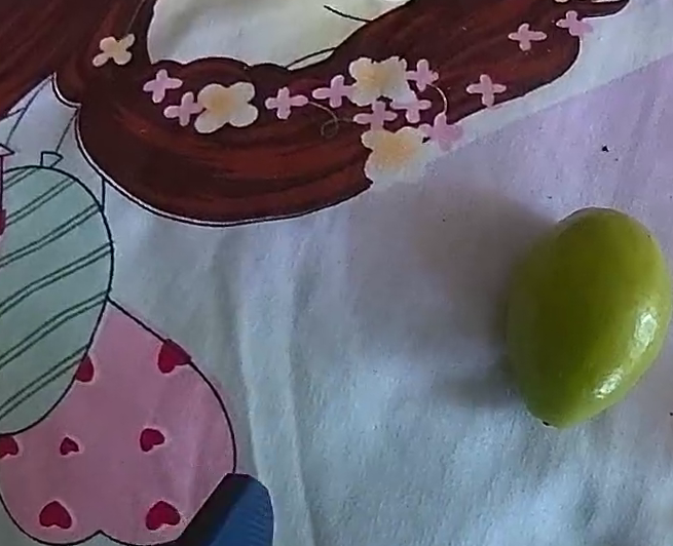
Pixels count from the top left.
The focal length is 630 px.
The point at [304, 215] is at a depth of 6.4 in.
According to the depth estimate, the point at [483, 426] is 6.0 in from the camera.
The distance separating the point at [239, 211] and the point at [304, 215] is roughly 0.7 in.
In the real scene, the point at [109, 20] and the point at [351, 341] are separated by 4.8 in, point to point.
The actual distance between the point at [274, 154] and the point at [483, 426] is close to 3.5 in.
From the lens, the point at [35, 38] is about 6.7 in away.
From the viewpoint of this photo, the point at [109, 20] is 6.8 in away.
